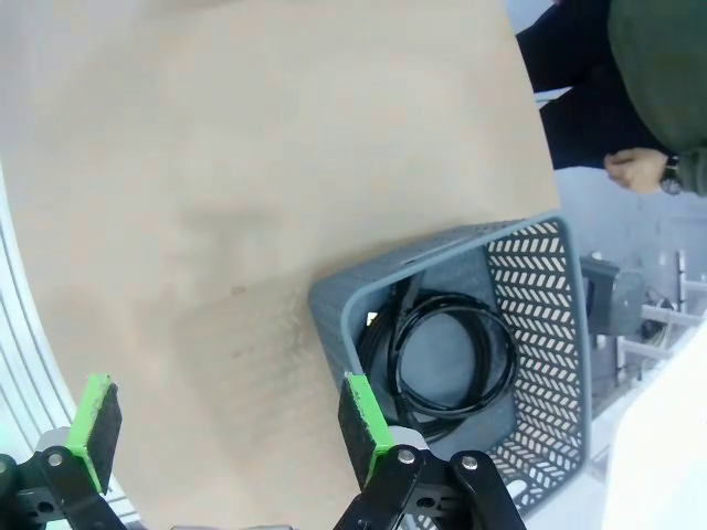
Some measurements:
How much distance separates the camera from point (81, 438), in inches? approximately 3.3 in
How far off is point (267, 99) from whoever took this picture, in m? approximately 0.339 m
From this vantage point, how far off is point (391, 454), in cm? approximately 9.5 cm
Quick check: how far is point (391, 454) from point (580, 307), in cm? approximately 31.5 cm
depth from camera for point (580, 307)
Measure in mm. approximately 334 mm
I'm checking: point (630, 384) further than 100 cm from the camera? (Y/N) Y
